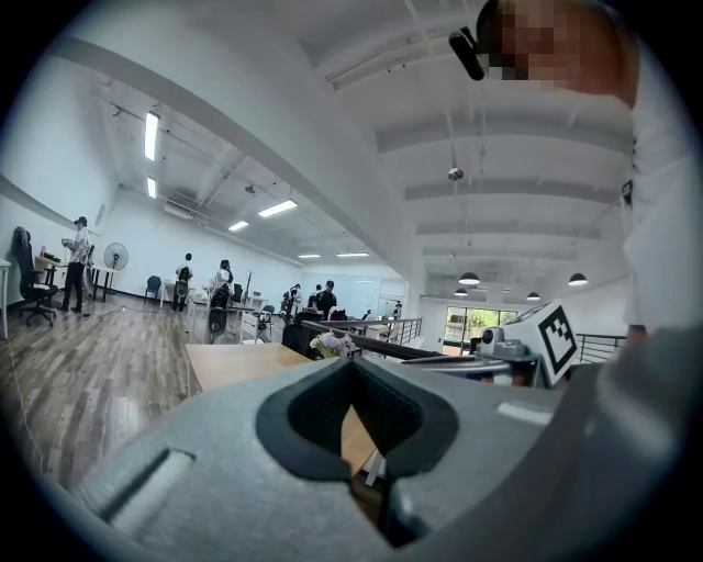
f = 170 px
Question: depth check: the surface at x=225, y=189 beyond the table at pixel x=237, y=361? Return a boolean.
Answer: True

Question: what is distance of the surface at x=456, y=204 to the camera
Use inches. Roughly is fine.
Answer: About 127 in

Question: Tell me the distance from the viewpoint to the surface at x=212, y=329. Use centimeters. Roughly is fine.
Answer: About 229 cm

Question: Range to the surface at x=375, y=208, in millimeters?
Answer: About 2348 mm

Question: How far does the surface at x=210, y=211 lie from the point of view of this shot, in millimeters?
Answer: About 4272 mm

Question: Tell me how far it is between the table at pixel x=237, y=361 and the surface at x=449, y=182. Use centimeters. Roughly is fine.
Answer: About 411 cm

